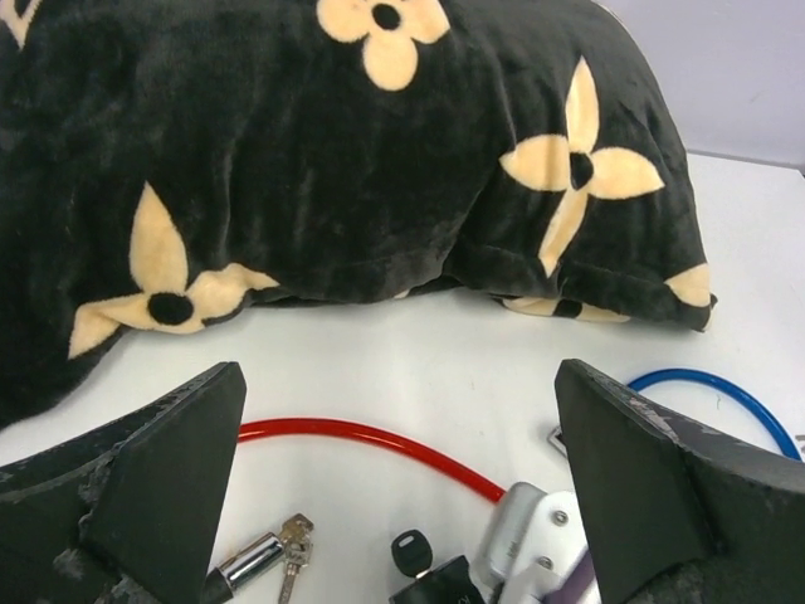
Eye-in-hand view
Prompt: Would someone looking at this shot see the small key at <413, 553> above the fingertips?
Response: no

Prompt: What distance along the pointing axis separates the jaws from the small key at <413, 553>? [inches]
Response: approx. 0.9 inches

